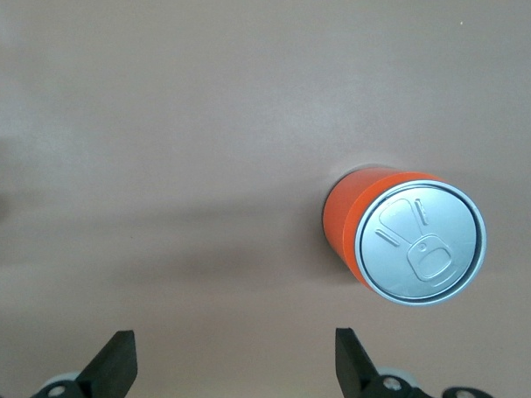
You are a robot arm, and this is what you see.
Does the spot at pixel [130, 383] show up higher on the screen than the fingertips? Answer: No
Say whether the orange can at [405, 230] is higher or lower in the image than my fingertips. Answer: Higher
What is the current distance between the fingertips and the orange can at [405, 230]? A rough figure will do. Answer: Approximately 33 centimeters
